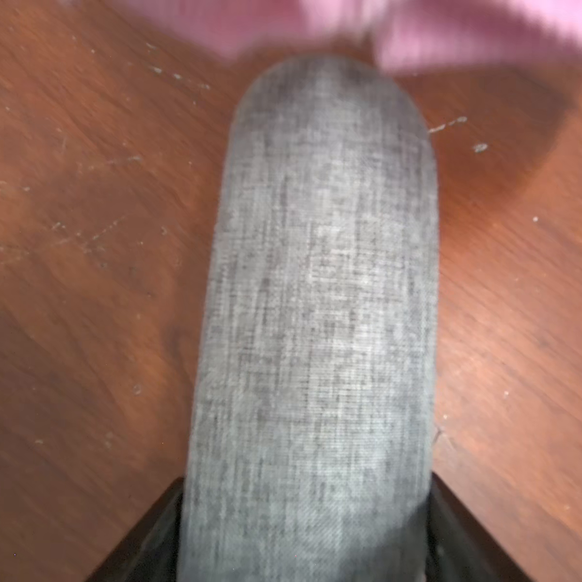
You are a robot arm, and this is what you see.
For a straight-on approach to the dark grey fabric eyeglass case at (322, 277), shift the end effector 0.003 m right and 0.058 m up.
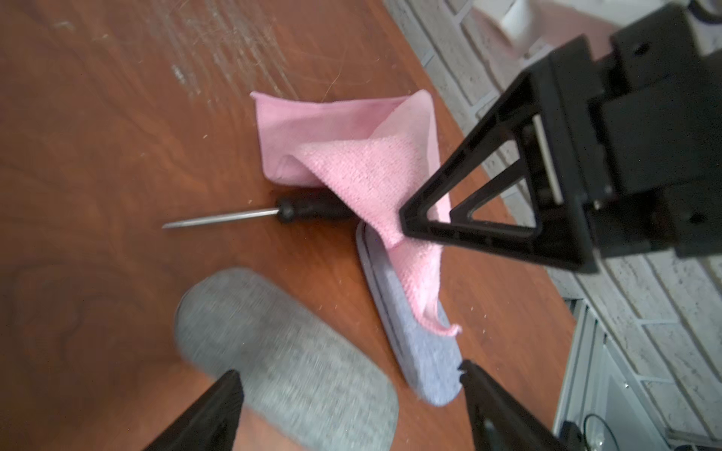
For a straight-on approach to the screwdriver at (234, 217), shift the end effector 0.092 m left and 0.009 m up.
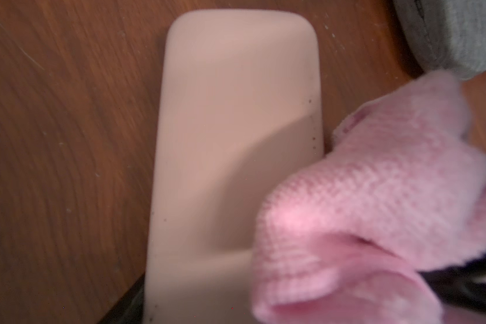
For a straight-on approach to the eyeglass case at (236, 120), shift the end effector 0.002 m left and 0.061 m up.
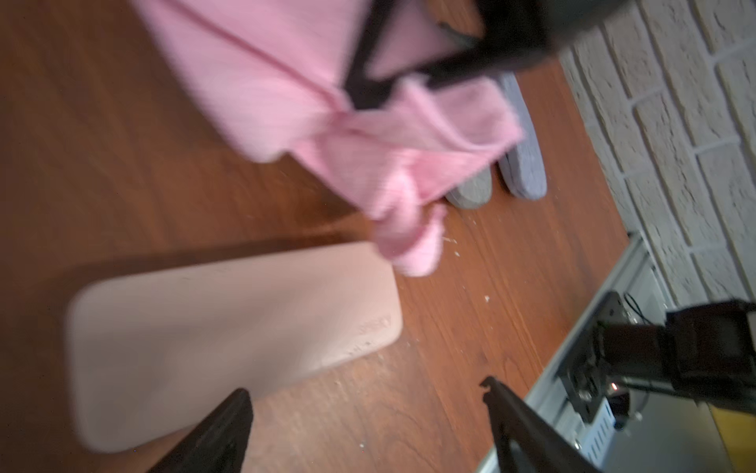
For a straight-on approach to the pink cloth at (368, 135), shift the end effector 0.002 m left and 0.074 m up.
